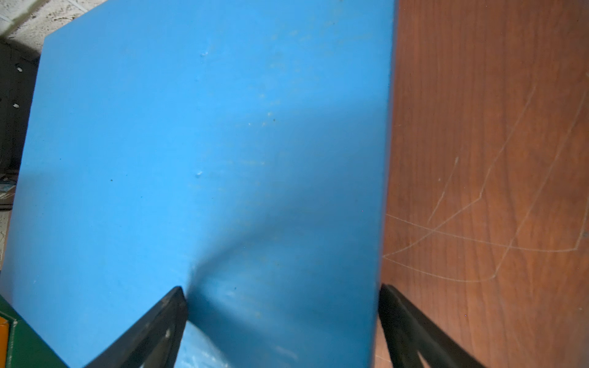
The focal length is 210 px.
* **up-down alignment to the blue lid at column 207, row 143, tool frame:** Up: 5.9 cm.
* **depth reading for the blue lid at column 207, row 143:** 9.9 cm.
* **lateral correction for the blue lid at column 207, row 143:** Left.
